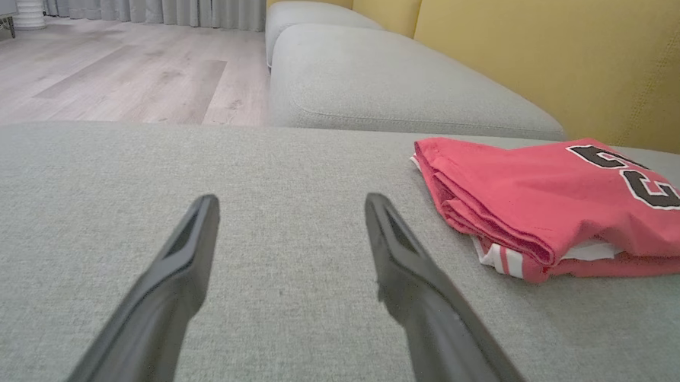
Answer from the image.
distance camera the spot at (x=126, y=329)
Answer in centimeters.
6 centimeters.
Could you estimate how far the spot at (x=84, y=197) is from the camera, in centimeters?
26 centimeters.
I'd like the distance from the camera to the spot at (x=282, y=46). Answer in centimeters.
122 centimeters.
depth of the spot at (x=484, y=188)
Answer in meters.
0.29 meters.
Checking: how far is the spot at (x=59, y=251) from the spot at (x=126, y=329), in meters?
0.21 meters.
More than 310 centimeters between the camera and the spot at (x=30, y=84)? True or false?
False.
